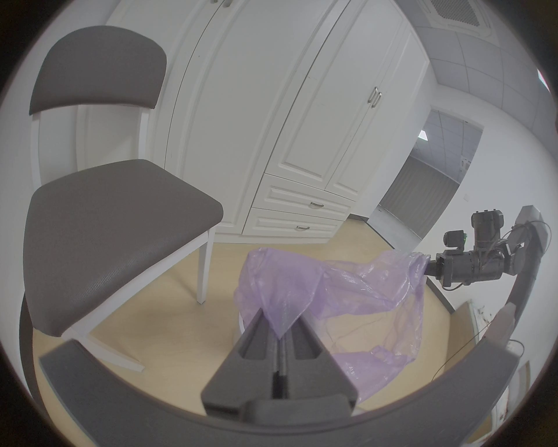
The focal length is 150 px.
<question>How far into the scene is the point at column 194, row 283, counting from the camera? I need it in inches.</question>
<answer>22 inches</answer>
<question>Out of the point at column 267, row 219 and the point at column 200, row 177, which is closer in?</question>
<answer>the point at column 200, row 177</answer>
<question>Identify the one closer to the camera: the point at column 265, row 133 or the point at column 246, row 174.</question>
<answer>the point at column 265, row 133</answer>
<question>At what distance from the camera does the point at column 225, row 324 appear? I need it in inches.</question>
<answer>19 inches</answer>
<question>How far does the point at column 267, row 219 sit from the point at column 246, row 174? I need it in inches.</question>
<answer>11 inches</answer>
<question>Give the depth of the point at column 350, row 172 relative to the camera. I need it in inches.</question>
<answer>33 inches</answer>
